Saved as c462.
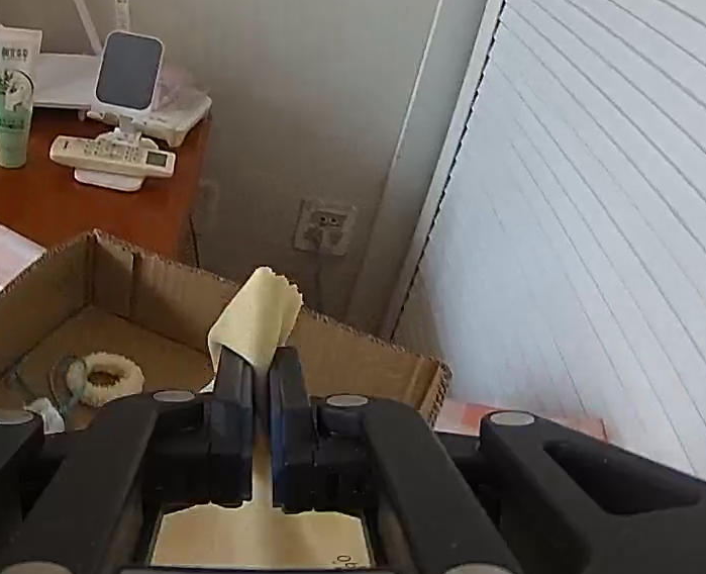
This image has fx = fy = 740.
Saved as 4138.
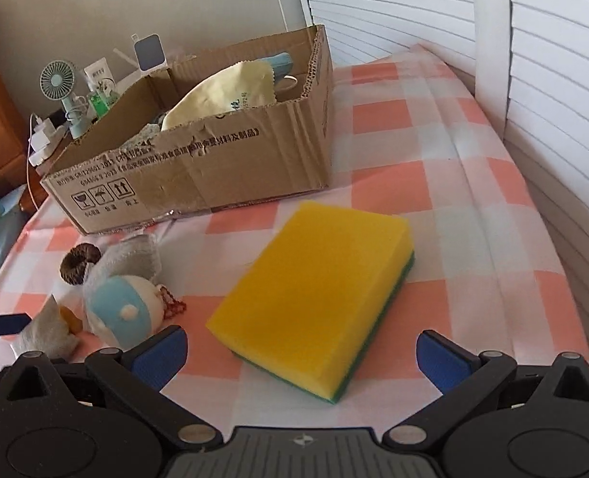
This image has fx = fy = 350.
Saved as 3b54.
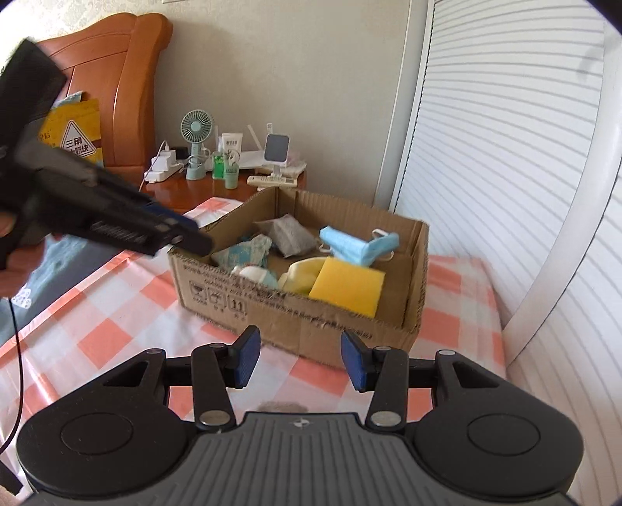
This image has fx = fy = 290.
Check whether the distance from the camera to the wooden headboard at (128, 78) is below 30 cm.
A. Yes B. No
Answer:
B
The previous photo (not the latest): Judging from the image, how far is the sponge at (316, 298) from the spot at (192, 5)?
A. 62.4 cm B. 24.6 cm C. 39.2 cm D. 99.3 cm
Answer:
D
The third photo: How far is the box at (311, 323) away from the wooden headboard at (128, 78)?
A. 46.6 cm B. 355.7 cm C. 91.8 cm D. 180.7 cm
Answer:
C
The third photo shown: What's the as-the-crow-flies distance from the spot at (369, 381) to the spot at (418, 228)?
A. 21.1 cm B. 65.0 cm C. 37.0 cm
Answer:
C
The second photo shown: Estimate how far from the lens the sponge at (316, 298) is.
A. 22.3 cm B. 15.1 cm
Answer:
B
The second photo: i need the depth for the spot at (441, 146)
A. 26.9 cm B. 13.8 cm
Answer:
A
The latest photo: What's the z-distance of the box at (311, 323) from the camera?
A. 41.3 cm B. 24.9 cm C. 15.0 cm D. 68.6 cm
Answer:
B
